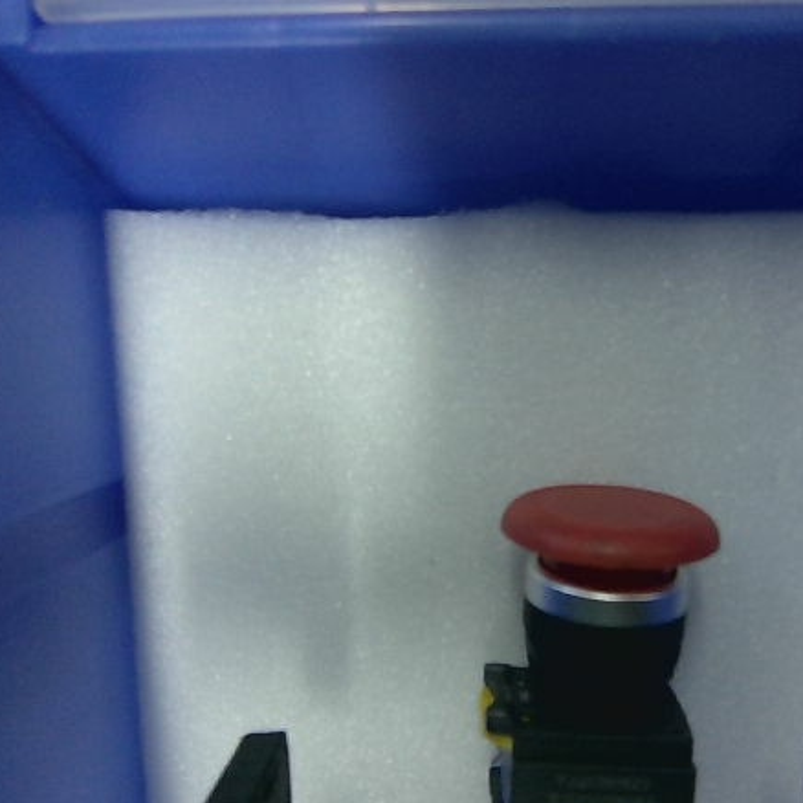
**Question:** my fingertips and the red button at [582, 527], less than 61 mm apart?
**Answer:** yes

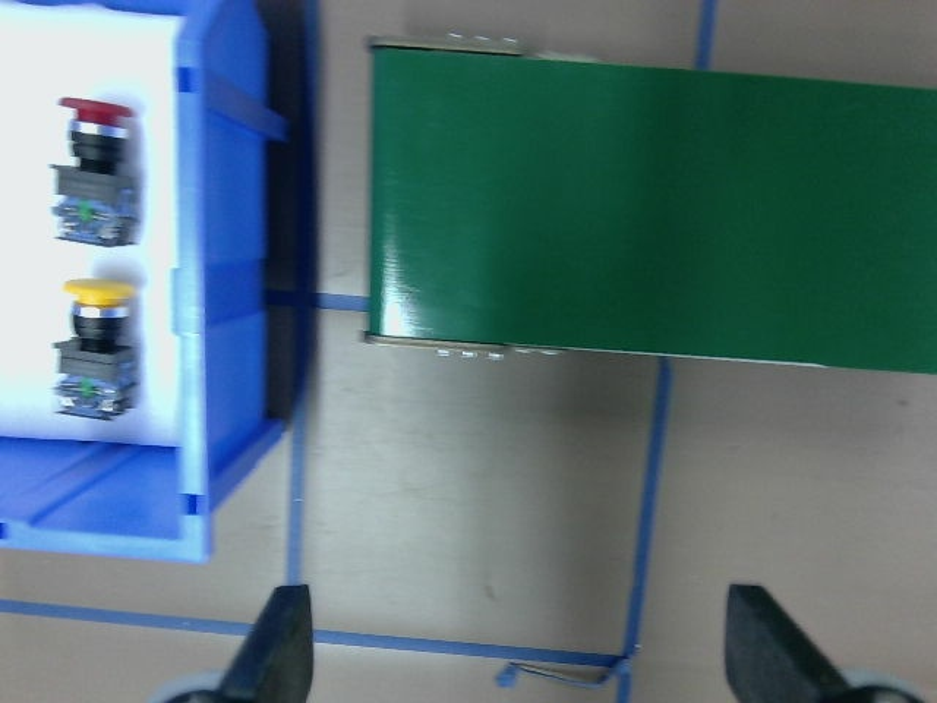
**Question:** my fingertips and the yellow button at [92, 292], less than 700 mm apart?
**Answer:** yes

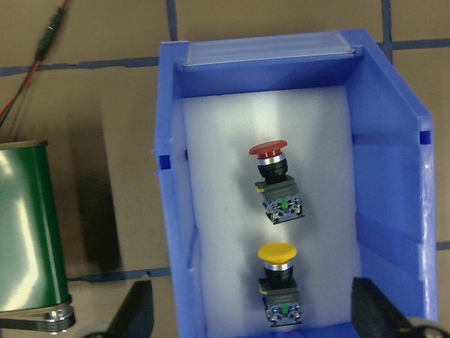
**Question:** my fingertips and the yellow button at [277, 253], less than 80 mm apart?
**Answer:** no

